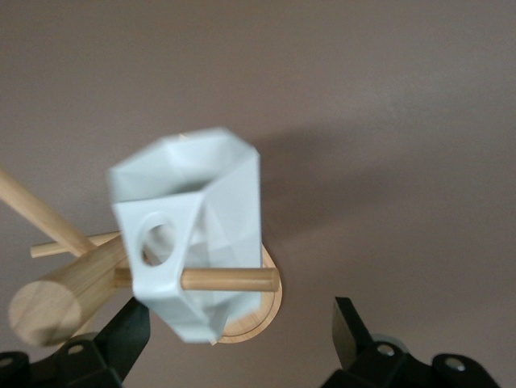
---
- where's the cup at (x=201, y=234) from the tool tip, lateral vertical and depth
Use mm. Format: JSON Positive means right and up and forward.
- {"right_mm": -17, "up_mm": 46, "forward_mm": -12}
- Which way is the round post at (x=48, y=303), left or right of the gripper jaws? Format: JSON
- {"answer": "left"}
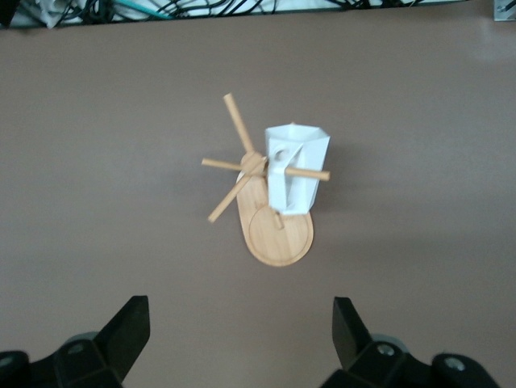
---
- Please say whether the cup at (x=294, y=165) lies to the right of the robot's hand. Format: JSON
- {"answer": true}
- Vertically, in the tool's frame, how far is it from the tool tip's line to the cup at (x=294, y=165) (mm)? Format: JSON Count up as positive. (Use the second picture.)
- {"up_mm": 82}
